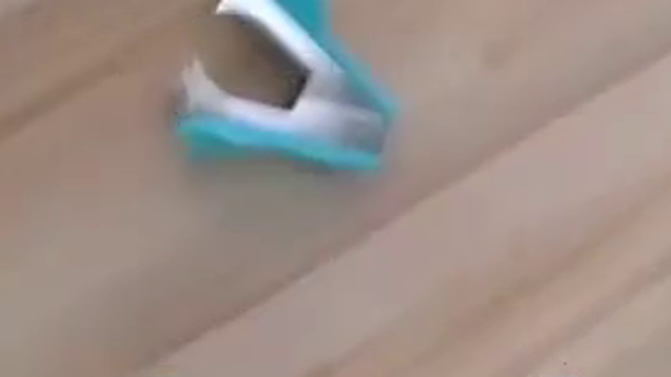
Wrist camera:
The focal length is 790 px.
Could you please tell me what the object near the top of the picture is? It is a staple remover with teal grips and metal jaws.
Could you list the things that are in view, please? A teal and silver staple remover and a light brown wooden surface are in view.
From this vantage point, how far off is the spot at [113, 103]? 19.7 cm
How far does the camera sit from the teal staple remover at [339, 117]? 20.2 cm
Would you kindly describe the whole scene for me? The photo looks down at a light brown wooden surface with grain and lines running diagonally across it. A teal and silver staple remover lies near the top, with its jaws open toward the left. The image is rather blurry, and the rest of the surface looks mostly empty.
Has the spot at [489, 273] got more than 10 cm of space between it and the camera? yes
